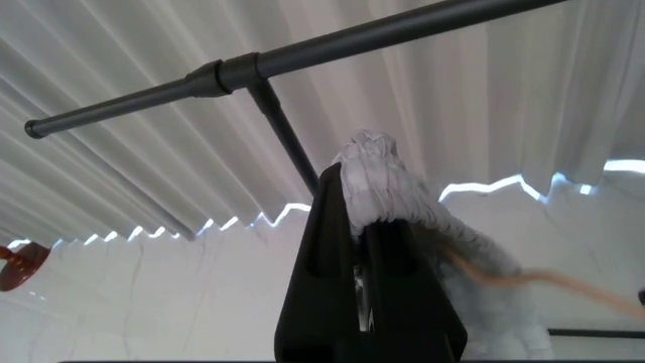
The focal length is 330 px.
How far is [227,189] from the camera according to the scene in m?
1.604

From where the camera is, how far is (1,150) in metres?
1.476

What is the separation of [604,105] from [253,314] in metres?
1.485

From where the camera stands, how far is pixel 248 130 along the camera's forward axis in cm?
134.1

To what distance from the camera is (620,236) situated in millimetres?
1102

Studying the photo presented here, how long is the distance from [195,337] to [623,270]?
1623 mm

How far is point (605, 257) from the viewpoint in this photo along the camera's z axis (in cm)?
107.9

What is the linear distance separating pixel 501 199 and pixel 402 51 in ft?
2.553

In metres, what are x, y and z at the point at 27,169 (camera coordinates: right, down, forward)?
(-1.437, -0.076, 1.577)

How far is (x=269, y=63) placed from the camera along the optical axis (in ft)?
1.073

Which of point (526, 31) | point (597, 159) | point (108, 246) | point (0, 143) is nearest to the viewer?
point (526, 31)

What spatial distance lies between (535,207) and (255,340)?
4.082 feet

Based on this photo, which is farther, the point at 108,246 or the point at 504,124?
the point at 108,246

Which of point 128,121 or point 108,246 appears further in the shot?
point 108,246

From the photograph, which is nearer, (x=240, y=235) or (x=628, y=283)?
(x=628, y=283)

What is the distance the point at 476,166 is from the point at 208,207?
4.329 ft

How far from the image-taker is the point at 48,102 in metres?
1.247

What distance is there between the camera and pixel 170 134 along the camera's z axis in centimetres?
134.2

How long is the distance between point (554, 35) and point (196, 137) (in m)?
1.266

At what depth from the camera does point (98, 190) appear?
168.7 centimetres

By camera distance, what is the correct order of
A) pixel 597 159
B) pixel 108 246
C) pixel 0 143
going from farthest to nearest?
1. pixel 108 246
2. pixel 0 143
3. pixel 597 159

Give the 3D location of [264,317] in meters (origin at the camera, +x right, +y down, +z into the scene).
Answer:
(-0.240, 0.572, 1.403)

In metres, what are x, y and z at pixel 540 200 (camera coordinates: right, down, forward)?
(0.873, 0.059, 1.274)
